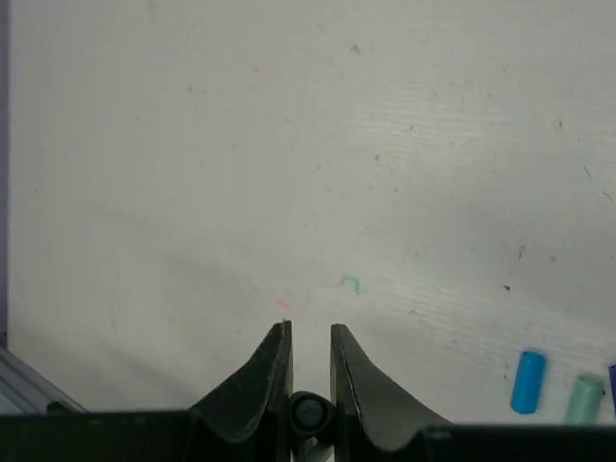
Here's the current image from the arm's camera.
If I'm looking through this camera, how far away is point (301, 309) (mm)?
330
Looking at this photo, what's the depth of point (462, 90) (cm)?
25.8
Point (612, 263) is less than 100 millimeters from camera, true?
no
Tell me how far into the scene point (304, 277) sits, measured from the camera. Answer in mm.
327
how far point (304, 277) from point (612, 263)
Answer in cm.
18.4
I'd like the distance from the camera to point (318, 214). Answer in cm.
31.8
